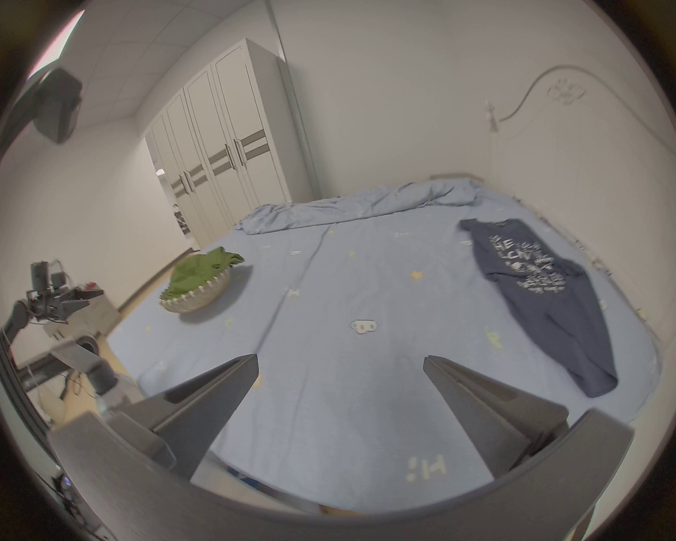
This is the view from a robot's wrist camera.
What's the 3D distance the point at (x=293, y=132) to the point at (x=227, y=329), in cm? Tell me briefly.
The distance of the point at (x=293, y=132) from the point at (x=227, y=329) is about 180.6 centimetres.

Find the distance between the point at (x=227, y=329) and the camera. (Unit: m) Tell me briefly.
The point at (x=227, y=329) is at a depth of 0.407 metres.

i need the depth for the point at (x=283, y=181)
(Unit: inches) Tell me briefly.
The point at (x=283, y=181) sits 53.8 inches from the camera.

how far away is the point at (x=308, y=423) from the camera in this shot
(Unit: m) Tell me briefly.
The range from the camera to the point at (x=308, y=423) is 0.212 metres.

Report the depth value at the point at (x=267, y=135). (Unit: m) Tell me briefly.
The distance between the lens and the point at (x=267, y=135) is 1.151 metres.

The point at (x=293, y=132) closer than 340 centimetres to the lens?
yes

